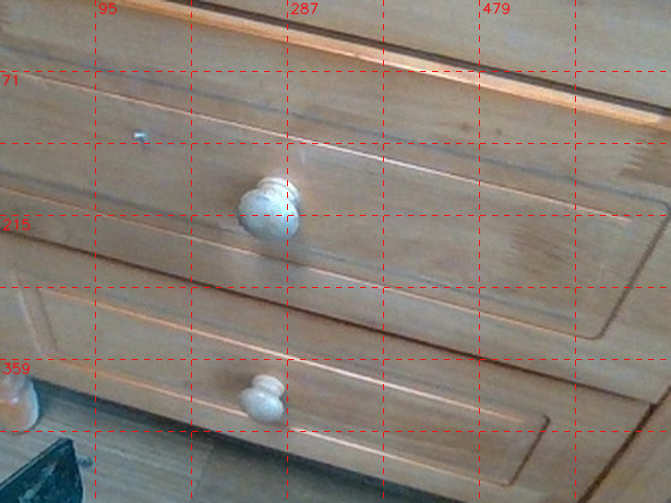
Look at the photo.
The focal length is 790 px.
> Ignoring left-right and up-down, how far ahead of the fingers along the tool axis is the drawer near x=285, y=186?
Approximately 217mm.
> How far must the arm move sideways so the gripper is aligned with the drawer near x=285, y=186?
Left by 25mm.
